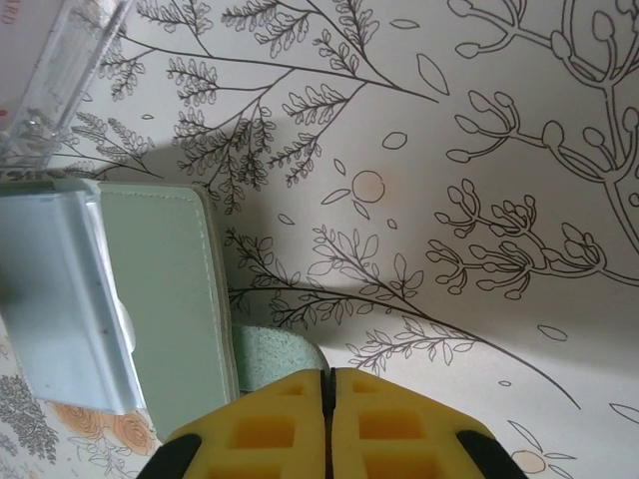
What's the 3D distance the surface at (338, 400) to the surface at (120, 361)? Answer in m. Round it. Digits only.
0.12

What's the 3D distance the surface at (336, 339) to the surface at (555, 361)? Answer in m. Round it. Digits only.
0.06

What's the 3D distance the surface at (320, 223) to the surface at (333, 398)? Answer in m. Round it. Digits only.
0.05

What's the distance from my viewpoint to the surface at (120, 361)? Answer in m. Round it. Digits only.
0.16

